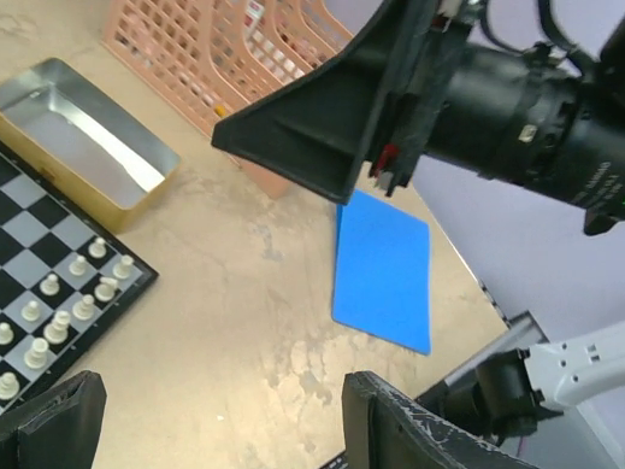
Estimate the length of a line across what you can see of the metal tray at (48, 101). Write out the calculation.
Physical size: about 19.1 cm
Edge pixels: (18, 76), (156, 188)
Size in the image = sqrt((156 - 18)^2 + (188 - 76)^2) = 178 px
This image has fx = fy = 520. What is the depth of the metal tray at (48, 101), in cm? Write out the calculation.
Depth = focal length * physical size / size in the image = 520 * 19.1 / 178 = 55.8 cm
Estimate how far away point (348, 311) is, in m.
0.675
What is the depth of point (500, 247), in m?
0.856
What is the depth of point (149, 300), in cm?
55.3
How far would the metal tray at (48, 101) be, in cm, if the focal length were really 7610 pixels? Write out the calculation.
Depth = focal length * physical size / size in the image = 7610 * 19.1 / 178 = 816.6 cm
